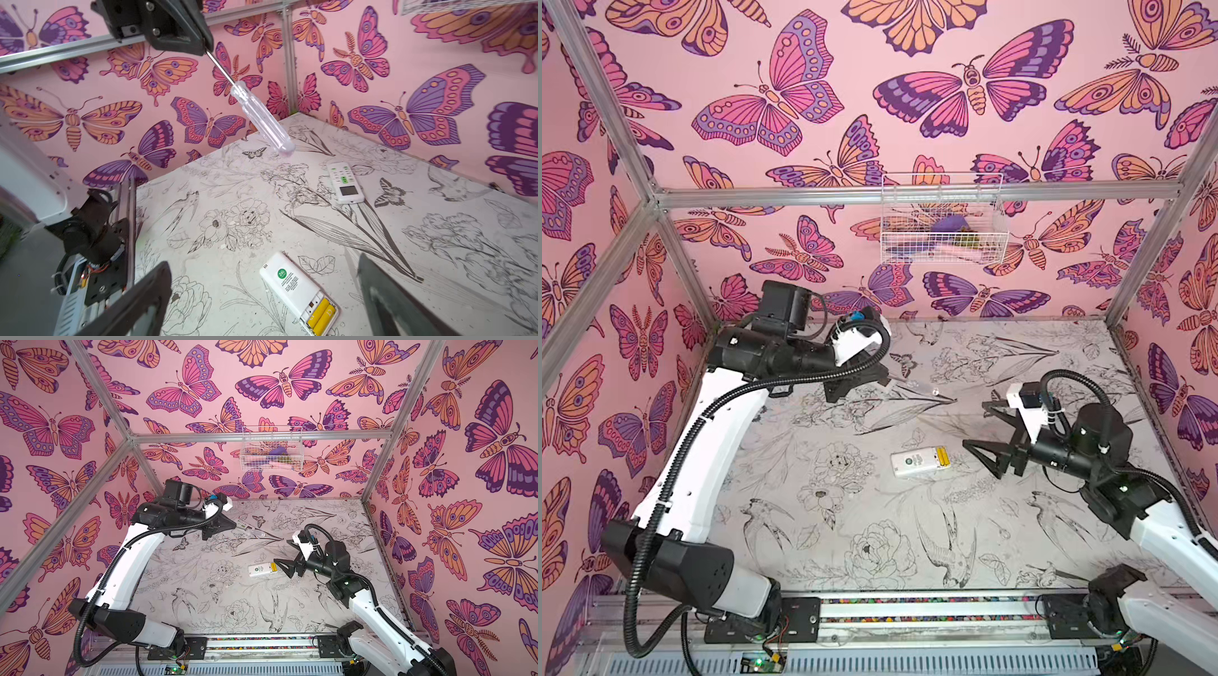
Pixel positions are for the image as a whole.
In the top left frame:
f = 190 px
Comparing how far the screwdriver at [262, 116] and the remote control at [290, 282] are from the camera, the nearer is the screwdriver.
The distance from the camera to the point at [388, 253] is 336 millimeters.
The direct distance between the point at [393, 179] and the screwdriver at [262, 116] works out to 448 millimeters.
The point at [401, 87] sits 503 millimeters from the camera.
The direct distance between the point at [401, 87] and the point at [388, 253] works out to 405 millimeters.
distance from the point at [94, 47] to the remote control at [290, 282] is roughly 698 millimeters
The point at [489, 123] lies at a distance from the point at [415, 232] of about 271 millimeters.
